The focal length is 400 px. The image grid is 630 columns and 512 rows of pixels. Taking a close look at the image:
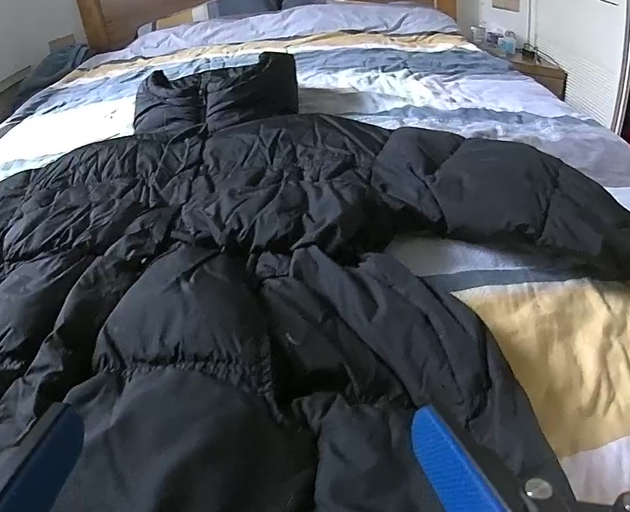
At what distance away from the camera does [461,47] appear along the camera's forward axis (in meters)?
1.227

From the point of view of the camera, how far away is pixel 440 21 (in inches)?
55.91

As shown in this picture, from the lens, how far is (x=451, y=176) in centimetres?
41.6

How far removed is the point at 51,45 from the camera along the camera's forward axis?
163.6cm

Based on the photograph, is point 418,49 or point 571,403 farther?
point 418,49

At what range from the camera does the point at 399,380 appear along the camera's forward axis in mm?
248

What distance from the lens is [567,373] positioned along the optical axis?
0.289 meters

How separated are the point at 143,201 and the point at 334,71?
713mm

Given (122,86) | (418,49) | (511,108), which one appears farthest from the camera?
(418,49)

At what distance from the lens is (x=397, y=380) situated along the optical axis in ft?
0.813

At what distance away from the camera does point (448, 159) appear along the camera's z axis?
18.17 inches

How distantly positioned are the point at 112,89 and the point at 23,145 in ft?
1.228

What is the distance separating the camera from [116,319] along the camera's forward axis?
0.256 m

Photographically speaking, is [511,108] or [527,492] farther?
[511,108]

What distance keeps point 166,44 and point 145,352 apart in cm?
160.2

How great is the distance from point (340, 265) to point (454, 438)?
25.0cm

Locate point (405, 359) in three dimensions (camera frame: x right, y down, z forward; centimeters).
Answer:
(6.1, 6.6, 25.3)

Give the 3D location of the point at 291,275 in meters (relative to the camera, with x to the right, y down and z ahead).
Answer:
(-0.018, 0.015, 0.317)

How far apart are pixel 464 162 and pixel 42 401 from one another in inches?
18.33

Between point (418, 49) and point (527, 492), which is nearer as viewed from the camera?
point (527, 492)

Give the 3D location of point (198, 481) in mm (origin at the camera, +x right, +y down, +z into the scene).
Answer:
(-52, 107, 162)

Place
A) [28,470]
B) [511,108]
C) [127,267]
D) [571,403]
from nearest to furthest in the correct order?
[28,470] < [571,403] < [127,267] < [511,108]

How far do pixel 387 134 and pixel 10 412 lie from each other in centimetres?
53.3
